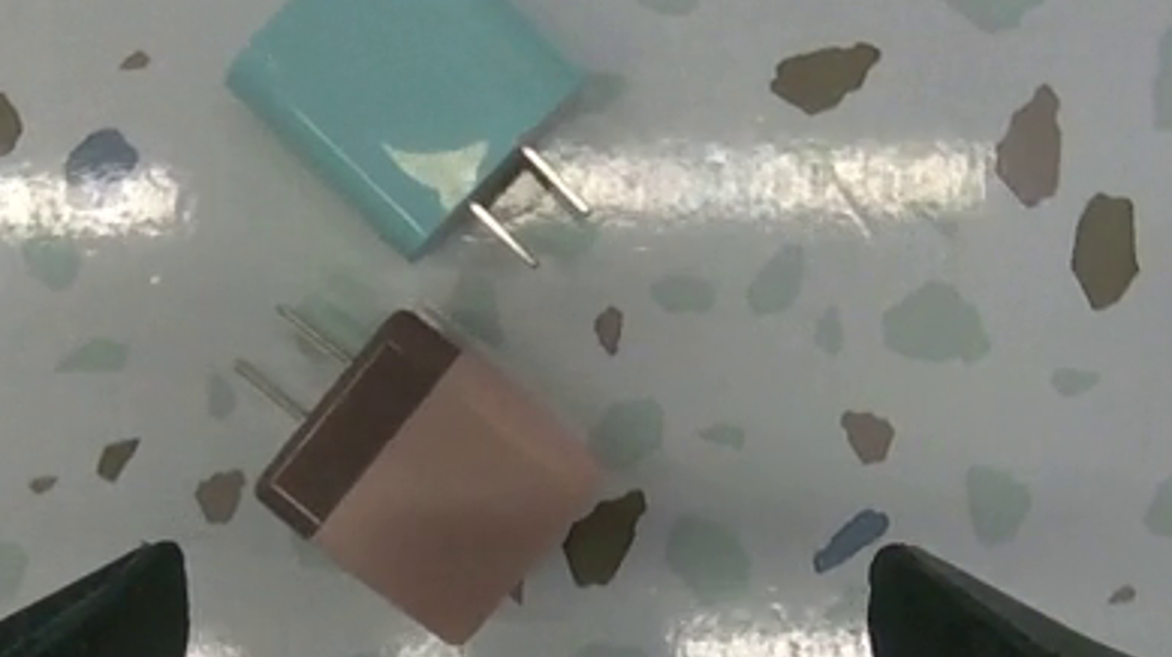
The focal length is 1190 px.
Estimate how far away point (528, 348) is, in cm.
21.8
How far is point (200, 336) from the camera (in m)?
0.218
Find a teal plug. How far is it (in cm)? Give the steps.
Location: (402, 70)
Edge pixels: (348, 198), (523, 16)
Apparent size = √((523 - 348)² + (198 - 16)²) = 252 px
Physical size ≈ 4.0 cm
Distance from the camera = focal length · physical size / apparent size = 1190 · 4.0 / 252 = 18.9 cm
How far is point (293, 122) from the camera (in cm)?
18.8
